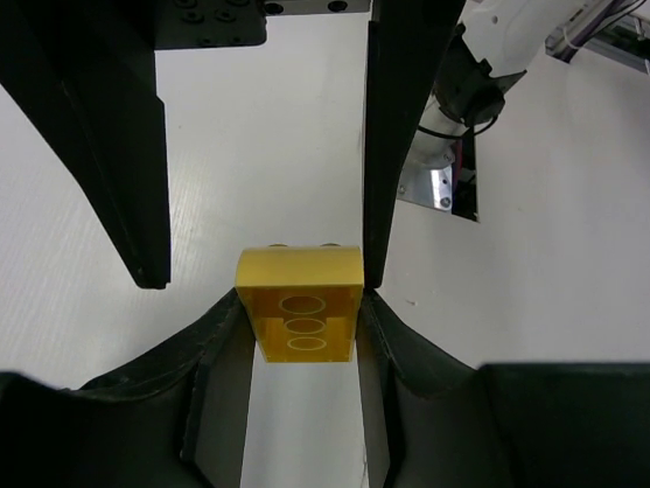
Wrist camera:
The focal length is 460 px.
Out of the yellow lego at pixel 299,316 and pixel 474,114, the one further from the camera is pixel 474,114.
